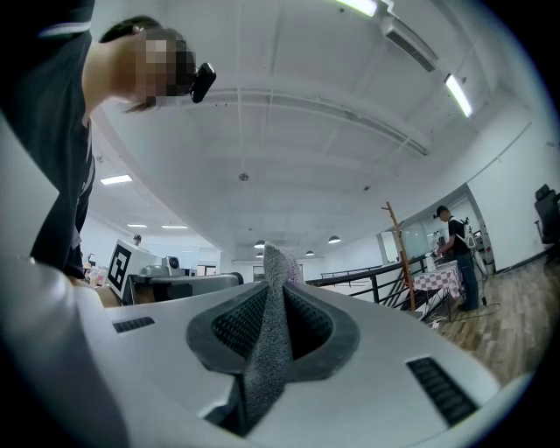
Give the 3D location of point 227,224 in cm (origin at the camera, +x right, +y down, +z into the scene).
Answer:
(-205.2, 23.5, 535.5)

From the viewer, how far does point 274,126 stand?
2.28 metres

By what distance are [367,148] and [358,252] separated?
4.51 metres

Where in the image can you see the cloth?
(278,271)

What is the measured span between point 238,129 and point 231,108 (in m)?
0.47

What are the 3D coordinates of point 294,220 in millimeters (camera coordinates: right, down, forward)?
(842, 56, 6030)

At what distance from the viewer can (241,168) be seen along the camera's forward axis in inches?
127.99

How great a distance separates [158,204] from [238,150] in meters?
3.33

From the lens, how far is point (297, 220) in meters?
6.08

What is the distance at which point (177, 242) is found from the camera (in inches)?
201.17

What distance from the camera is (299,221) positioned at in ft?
20.22

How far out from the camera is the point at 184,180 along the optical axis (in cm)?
218.5

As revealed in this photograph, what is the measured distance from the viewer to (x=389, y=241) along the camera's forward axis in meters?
4.42

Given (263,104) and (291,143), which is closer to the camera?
(263,104)

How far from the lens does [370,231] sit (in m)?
4.48

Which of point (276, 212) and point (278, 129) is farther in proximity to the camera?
point (276, 212)

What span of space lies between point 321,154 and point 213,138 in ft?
8.04

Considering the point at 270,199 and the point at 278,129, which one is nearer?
the point at 278,129
